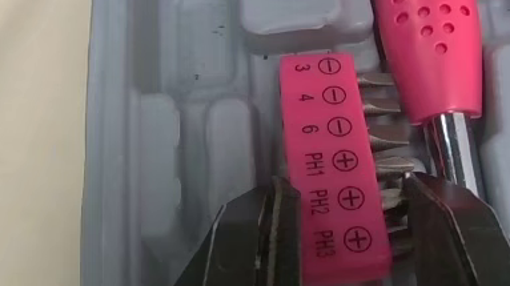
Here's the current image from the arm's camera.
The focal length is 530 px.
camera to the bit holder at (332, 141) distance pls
The camera is 10.4 centimeters from the bit holder at (332, 141).
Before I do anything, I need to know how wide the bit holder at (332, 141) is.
Something like 1.7 centimeters.
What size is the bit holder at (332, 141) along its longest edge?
close to 4.8 centimeters
